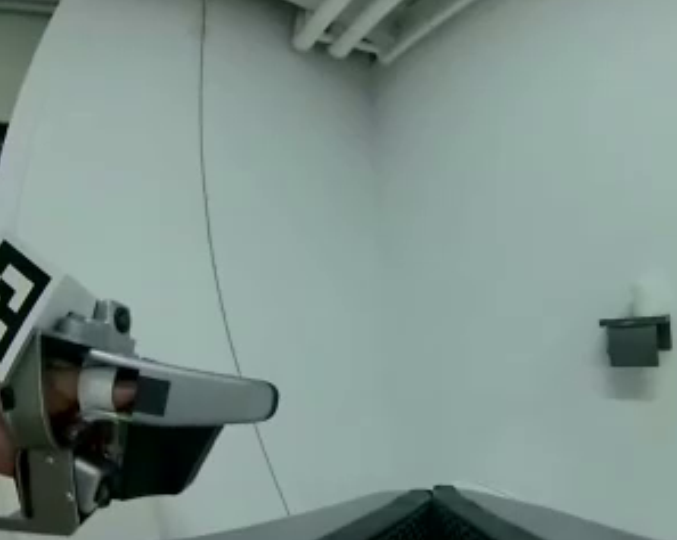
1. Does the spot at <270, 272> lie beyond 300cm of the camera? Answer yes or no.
no
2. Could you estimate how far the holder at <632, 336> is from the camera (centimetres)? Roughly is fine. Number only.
63
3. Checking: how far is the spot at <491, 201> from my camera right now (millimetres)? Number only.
1167
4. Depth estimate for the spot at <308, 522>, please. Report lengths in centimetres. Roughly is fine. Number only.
8
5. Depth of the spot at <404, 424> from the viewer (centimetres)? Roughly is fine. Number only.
147
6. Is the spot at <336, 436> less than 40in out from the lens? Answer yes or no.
no
